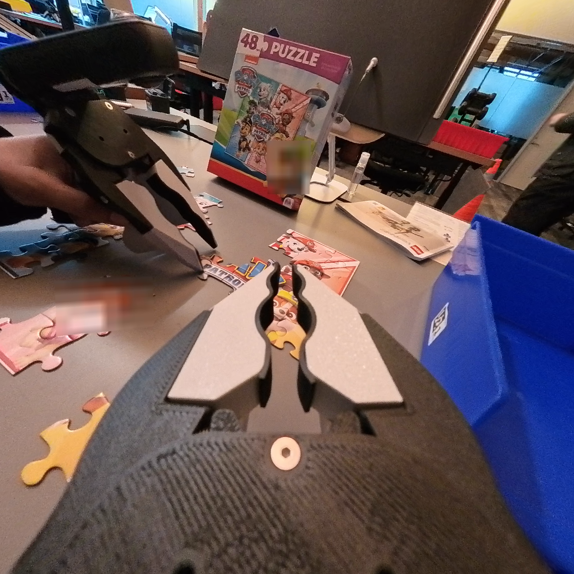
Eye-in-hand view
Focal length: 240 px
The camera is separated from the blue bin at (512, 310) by 31.1 cm.
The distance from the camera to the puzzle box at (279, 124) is 37.4 cm.
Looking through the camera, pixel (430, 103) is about 34.5 cm away.
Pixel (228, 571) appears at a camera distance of 3.7 cm.
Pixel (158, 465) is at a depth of 4.8 cm.
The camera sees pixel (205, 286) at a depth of 24.6 cm.
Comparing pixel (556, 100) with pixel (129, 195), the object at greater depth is pixel (556, 100).
